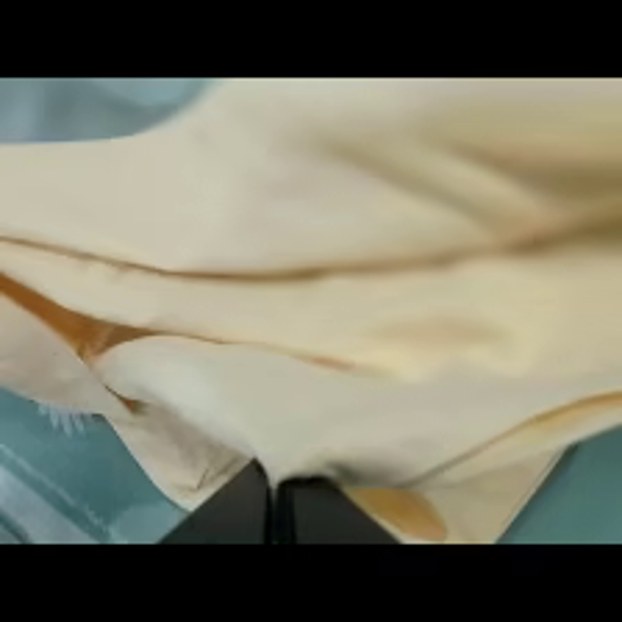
From the look of it, the spot at column 340, row 506 is 15cm from the camera.
